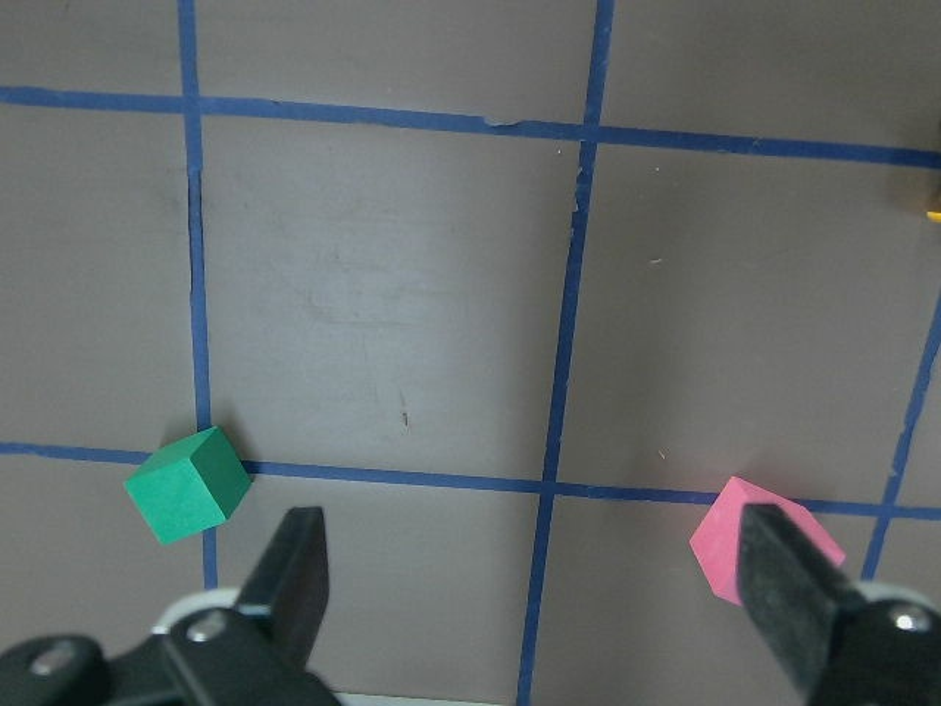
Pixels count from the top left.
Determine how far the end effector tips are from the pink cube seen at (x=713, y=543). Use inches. 13 inches
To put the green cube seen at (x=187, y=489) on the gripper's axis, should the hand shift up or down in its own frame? down
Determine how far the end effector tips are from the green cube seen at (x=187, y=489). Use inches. 13 inches
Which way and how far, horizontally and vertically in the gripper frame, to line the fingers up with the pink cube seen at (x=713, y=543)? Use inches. right by 5 inches and down by 6 inches
